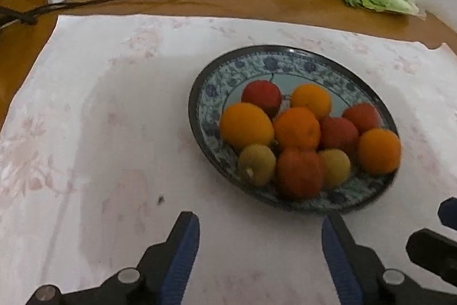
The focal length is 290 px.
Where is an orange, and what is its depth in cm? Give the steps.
Position in the image: (245, 124)
Opposite edges: (219, 129), (270, 121)
Size in pixels = sqrt((270 - 219)^2 + (129 - 121)^2) = 52 px
Physical size ≈ 3.4 cm
Distance = focal length * physical size / size in pixels = 290 * 3.4 / 52 = 19.0 cm
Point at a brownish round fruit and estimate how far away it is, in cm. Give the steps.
Position in the image: (298, 168)
Opposite edges: (298, 199), (301, 150)
Size in pixels = sqrt((301 - 298)^2 + (199 - 150)^2) = 49 px
Physical size ≈ 3.0 cm
Distance = focal length * physical size / size in pixels = 290 * 3.0 / 49 = 17.8 cm
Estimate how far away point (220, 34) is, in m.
0.31
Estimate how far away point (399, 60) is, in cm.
35.9
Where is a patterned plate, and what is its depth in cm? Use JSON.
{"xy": [218, 87], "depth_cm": 23.8}
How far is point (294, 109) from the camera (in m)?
0.20
